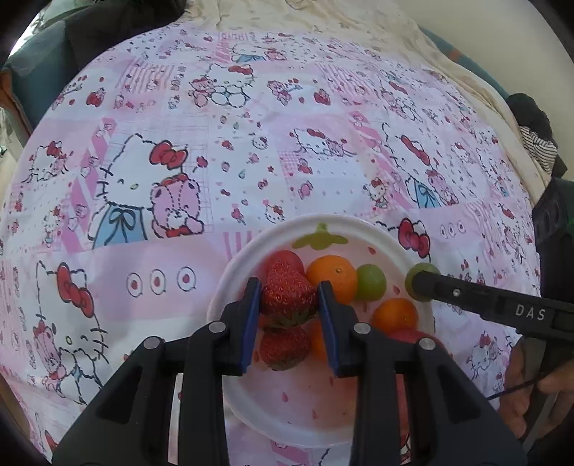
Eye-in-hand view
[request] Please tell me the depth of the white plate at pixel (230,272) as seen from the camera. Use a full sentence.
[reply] Measured from the camera, the white plate at pixel (230,272) is 14.8 cm away.
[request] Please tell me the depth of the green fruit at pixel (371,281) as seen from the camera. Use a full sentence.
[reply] Measured from the camera, the green fruit at pixel (371,281) is 17.2 cm away.
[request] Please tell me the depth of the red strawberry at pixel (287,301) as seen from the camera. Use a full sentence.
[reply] Measured from the camera, the red strawberry at pixel (287,301) is 10.7 cm away.
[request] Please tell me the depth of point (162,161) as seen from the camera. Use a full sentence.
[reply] Measured from the camera, point (162,161) is 18.0 cm away.
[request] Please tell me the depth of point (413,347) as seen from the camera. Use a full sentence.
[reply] Measured from the camera, point (413,347) is 6.4 cm away.
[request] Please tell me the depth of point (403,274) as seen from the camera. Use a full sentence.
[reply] Measured from the camera, point (403,274) is 19.0 cm away.
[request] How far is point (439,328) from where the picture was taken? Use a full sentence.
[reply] In this image, the depth of point (439,328) is roughly 17.8 cm.
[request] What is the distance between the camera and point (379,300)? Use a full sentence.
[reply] From the lens, point (379,300) is about 18.5 cm away.
